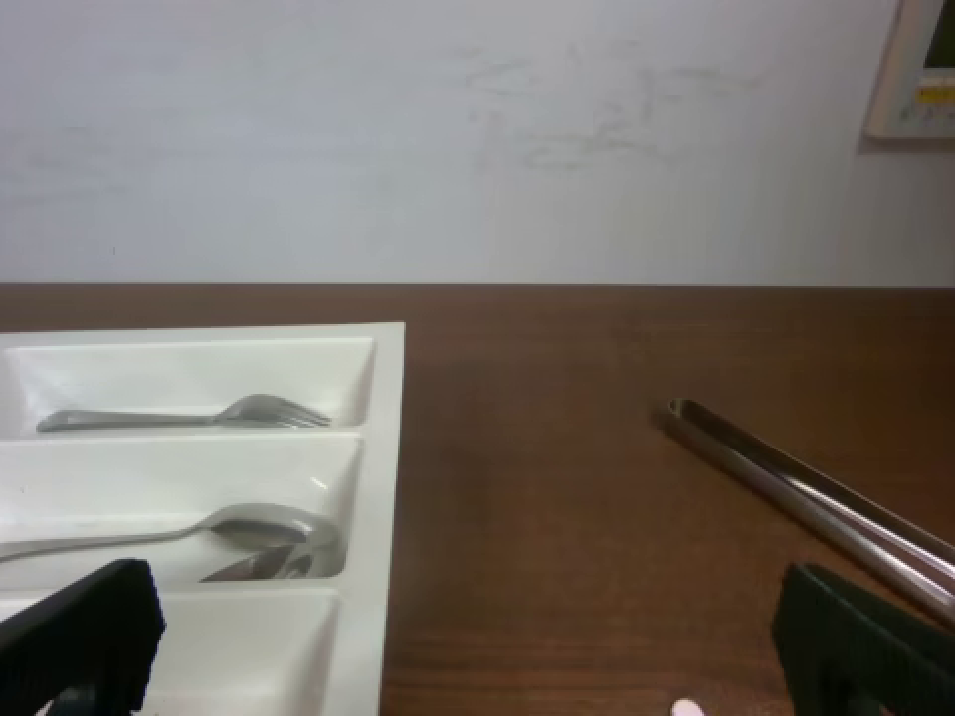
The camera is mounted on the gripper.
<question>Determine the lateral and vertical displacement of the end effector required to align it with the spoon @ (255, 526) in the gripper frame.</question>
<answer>Go 10.6 cm left and 14.5 cm down.</answer>
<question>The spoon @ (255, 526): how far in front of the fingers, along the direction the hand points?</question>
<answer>19.1 cm forward.</answer>
